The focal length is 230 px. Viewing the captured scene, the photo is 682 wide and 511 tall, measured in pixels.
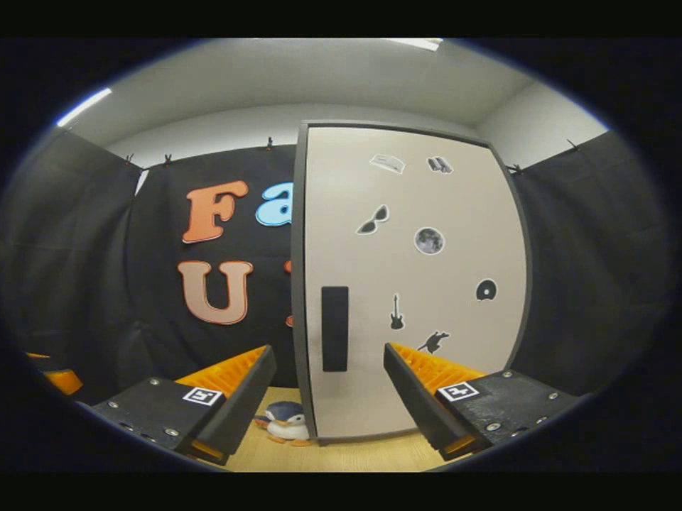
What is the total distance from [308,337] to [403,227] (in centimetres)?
20.6

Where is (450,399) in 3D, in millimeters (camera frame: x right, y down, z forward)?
(43, 61, 62)

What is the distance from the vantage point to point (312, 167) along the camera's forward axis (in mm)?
304

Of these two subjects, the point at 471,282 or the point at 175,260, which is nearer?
the point at 471,282

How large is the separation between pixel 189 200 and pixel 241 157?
0.947 ft

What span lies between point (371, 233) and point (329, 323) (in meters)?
0.138

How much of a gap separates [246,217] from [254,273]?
0.221 metres

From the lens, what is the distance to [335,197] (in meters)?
0.295

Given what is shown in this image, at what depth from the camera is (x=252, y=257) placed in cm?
70.0

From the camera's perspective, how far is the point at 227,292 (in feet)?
2.250

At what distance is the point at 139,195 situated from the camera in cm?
62.6

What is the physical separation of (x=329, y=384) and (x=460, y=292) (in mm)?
234

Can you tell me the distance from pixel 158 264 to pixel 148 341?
1.184 ft

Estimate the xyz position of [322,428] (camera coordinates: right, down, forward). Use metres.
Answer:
(-0.023, 0.315, 0.262)

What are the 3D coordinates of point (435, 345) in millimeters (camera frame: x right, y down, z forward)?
(136, 143, 280)

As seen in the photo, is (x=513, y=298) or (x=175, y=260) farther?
(x=175, y=260)

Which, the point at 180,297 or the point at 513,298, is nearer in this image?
the point at 513,298

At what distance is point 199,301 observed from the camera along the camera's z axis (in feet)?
2.217

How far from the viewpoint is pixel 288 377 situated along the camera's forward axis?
2.237ft

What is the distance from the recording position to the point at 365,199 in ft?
0.983

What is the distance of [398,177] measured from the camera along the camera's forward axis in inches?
12.39
